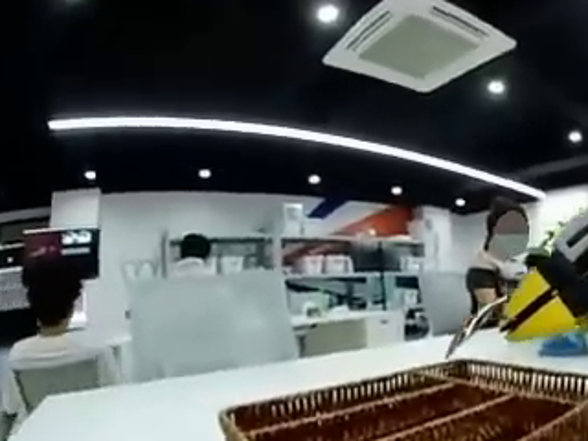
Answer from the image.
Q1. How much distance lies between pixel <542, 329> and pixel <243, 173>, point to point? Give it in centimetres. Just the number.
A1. 490.1

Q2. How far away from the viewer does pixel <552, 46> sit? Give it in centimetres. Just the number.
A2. 220.6

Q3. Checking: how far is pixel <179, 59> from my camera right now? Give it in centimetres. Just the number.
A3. 275.6

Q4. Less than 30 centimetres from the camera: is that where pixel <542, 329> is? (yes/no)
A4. yes

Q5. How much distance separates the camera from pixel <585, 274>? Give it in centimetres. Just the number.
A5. 20.8

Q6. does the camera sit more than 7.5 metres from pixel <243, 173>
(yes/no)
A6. no

